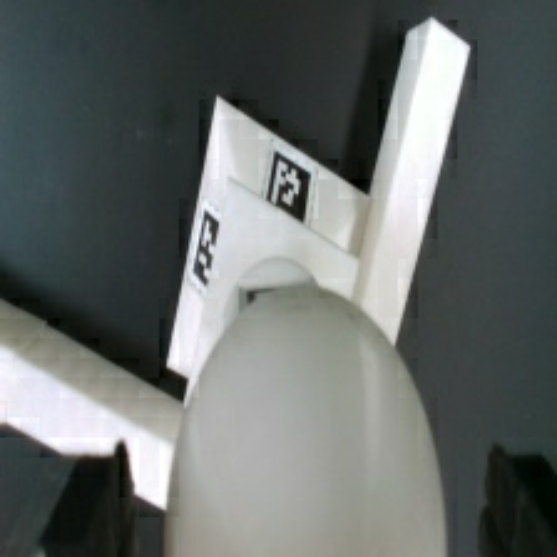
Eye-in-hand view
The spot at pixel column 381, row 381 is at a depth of 8.3 cm.
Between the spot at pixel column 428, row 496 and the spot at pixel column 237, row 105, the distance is 15.5 cm.
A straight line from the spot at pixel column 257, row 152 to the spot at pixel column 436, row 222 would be 10.3 cm long.
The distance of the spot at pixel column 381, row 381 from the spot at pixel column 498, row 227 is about 17.6 cm.
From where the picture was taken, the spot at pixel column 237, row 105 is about 20.6 cm away.
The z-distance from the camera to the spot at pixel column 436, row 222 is 22.1 cm.
